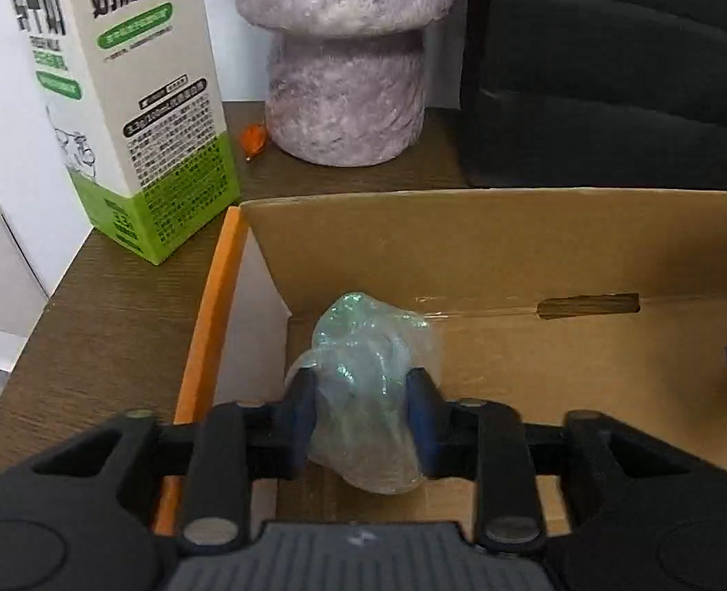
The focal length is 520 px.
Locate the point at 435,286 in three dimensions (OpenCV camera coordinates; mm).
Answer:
(32, -4, 230)

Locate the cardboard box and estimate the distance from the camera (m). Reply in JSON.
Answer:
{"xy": [508, 234], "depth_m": 0.210}

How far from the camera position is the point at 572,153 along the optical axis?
28.5 cm

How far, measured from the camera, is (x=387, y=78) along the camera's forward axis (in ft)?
0.925

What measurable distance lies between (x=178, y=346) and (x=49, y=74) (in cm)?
14.5

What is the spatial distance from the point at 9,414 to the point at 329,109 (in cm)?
24.4

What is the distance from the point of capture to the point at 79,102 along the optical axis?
0.192 m

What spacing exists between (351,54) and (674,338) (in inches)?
9.07

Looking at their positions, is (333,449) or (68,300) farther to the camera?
(68,300)

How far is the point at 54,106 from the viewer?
21.1 cm

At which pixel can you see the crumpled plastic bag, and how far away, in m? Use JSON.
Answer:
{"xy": [366, 393], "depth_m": 0.146}

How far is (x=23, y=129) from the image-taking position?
1.514 feet

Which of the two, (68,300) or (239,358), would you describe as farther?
(68,300)

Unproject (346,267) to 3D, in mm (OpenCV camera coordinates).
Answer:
(-7, -12, 218)

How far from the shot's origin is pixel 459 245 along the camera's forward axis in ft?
0.699

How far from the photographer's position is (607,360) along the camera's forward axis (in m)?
0.221

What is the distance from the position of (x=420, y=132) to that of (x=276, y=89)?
10.4 centimetres

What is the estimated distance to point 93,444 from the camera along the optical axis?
0.283ft

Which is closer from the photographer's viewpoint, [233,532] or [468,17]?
[233,532]
